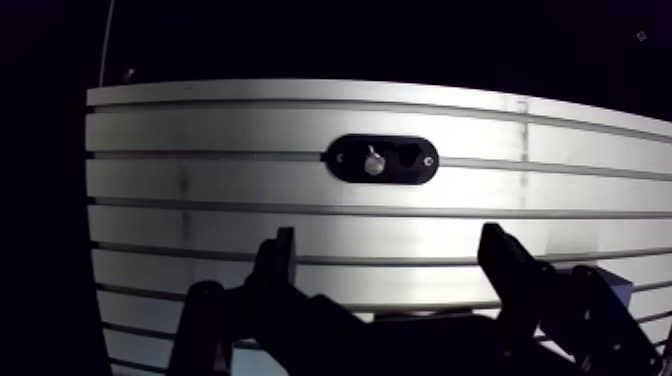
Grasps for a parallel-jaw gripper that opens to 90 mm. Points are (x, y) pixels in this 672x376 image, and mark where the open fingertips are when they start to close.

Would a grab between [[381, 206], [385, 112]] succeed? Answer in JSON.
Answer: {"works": true}

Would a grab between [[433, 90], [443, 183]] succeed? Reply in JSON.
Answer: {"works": false, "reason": "slips"}

